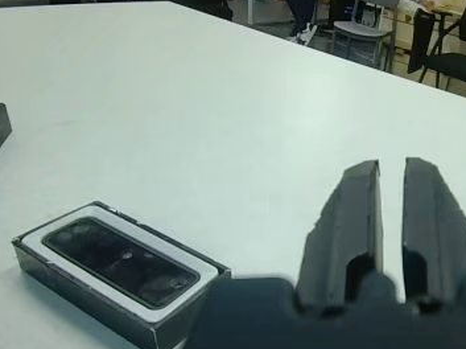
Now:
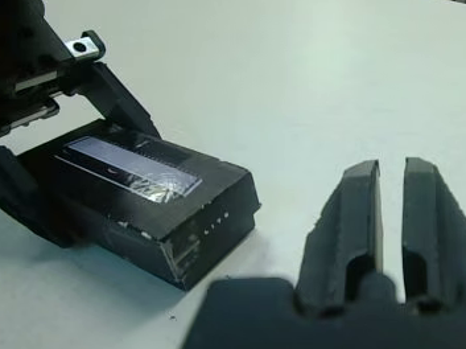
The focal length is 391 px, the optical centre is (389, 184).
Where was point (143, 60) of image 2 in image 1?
[139, 119]
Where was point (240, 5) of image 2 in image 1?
[238, 74]
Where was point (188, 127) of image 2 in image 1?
[175, 188]
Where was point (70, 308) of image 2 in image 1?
out of view
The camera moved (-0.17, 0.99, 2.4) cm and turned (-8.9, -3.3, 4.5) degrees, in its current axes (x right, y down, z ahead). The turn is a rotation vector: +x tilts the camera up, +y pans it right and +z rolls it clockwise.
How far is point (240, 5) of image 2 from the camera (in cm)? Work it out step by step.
In image 1: (238, 74)
Lens distortion: small
Corrected for the turn = (238, 74) rotated by (8.9, 3.3, -4.5) degrees = (245, 20)
Disparity in y = 20 - 5 = 15 px
Pixels from centre = 20 - 184 = -164 px
Depth = (focal length * move down - pixels from centre * move ahead) / disparity = (391 * 0.99 - (-164) * 2.4) / 15 = (387.09 - (-393.6)) / 15 = 780.69 / 15 = 52.0 cm
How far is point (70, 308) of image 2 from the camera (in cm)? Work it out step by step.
In image 1: out of view, so can't triangulate
Estimated depth ~ 17.3 cm
